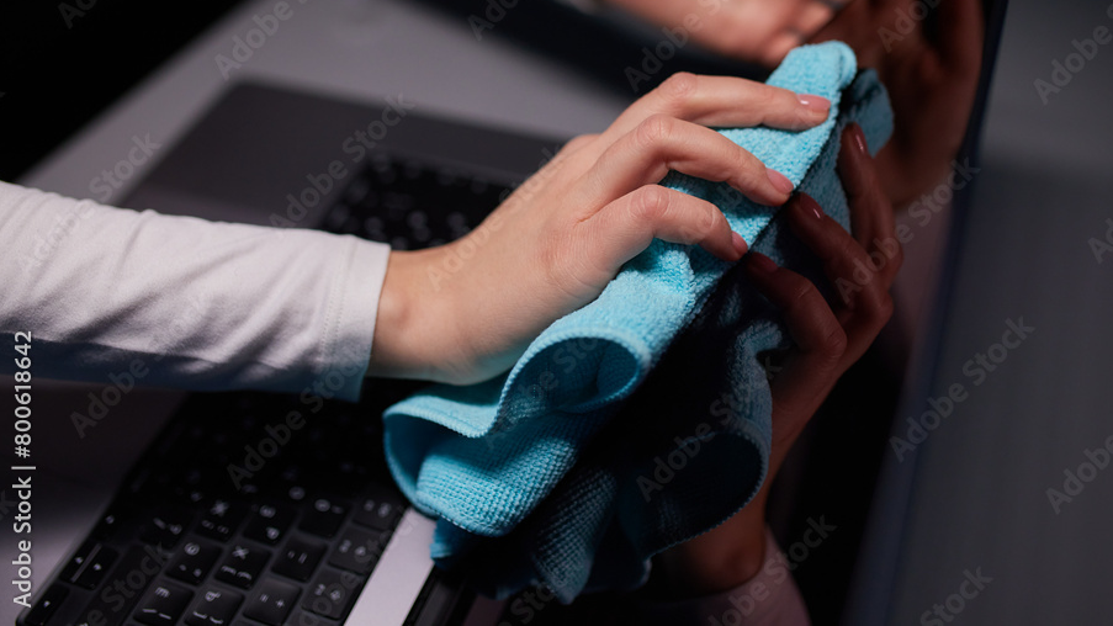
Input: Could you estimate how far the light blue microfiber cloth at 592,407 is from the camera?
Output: Looks like 336 millimetres.
